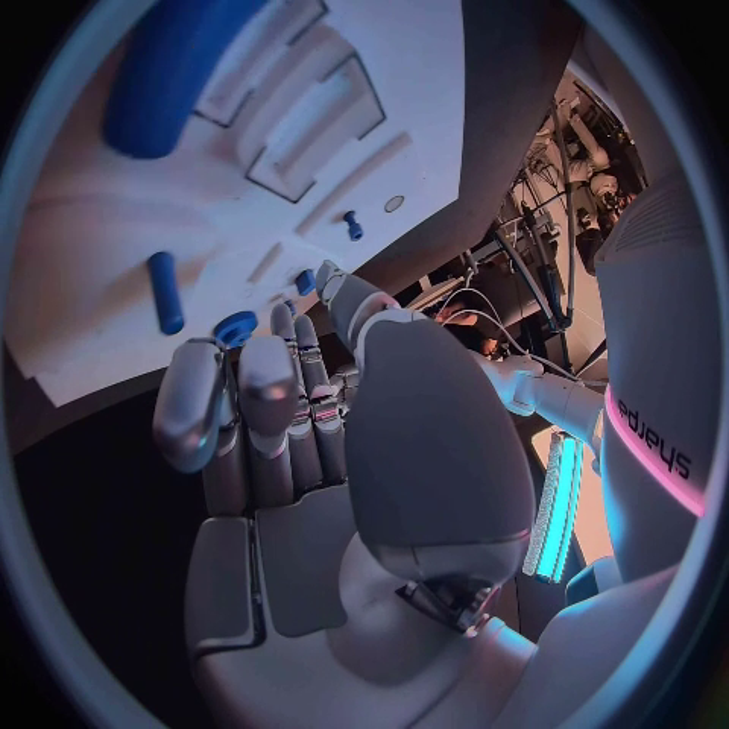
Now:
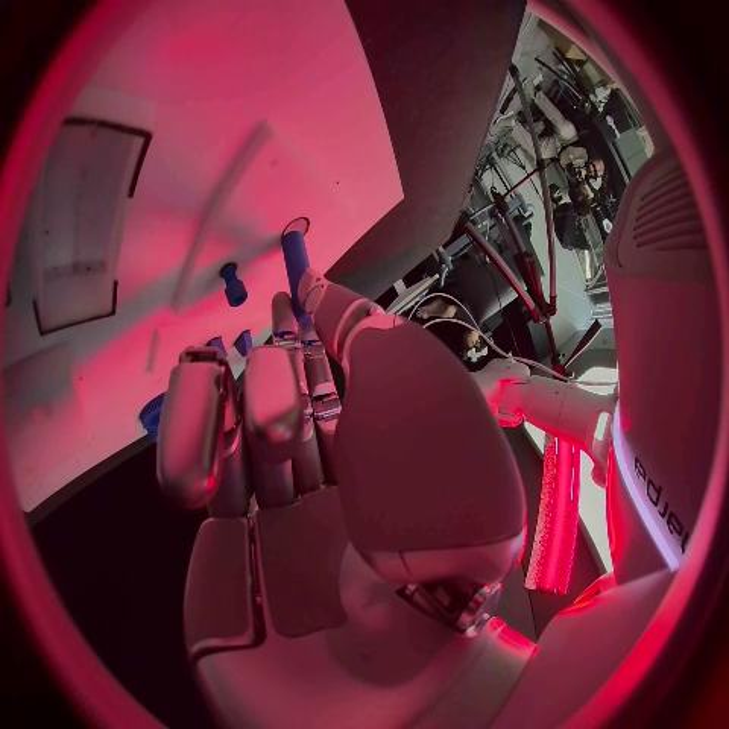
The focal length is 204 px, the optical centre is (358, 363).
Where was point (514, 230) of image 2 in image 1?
[539, 244]
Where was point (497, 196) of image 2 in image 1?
[526, 210]
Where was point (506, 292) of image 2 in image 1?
[528, 304]
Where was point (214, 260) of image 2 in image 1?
[345, 205]
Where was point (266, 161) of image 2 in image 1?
[401, 156]
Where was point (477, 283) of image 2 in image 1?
[500, 291]
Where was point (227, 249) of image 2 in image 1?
[355, 201]
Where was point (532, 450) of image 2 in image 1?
[536, 466]
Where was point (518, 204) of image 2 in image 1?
[546, 221]
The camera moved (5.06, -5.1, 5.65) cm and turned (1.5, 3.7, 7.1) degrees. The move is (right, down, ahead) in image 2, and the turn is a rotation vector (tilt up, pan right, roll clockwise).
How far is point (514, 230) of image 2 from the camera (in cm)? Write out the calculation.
Match in image 1: (539, 244)
Lens distortion: too large to triangulate
Estimated depth ~ 46.3 cm
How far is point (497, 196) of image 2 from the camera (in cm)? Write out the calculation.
Match in image 1: (526, 210)
Lens distortion: too large to triangulate
Estimated depth ~ 45.2 cm
